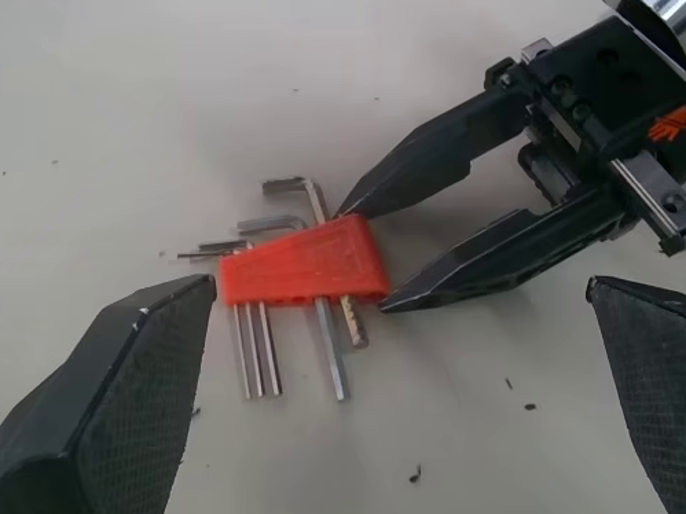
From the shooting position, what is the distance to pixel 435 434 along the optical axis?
0.489ft

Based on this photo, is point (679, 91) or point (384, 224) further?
point (384, 224)

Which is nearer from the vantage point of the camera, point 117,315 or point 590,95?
point 117,315

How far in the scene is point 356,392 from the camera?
0.154 metres

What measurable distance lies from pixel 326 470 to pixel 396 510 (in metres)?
0.020

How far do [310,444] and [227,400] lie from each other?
0.083 ft

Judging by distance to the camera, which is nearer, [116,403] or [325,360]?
[116,403]

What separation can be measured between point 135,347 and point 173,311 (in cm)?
1.3

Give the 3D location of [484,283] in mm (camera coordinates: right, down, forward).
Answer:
(41, 8, 156)

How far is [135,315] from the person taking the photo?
7.4cm

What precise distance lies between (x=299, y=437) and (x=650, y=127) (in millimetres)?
124

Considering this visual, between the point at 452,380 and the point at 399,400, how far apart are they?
0.017 meters

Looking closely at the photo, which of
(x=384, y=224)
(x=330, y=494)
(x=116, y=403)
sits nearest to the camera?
(x=116, y=403)

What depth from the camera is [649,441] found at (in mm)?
82

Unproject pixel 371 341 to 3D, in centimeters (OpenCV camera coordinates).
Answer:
(0.9, 2.5, 16.3)

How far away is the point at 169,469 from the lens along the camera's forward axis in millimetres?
78

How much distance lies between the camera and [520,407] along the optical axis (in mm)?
155

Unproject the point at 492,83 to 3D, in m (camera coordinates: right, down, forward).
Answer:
(0.050, -0.058, 0.177)

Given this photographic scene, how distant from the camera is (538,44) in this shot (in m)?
0.168

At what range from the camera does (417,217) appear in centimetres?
19.3

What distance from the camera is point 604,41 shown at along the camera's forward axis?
149 mm

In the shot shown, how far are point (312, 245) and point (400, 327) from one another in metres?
0.037

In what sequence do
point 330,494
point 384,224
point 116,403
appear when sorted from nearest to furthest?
point 116,403 → point 330,494 → point 384,224
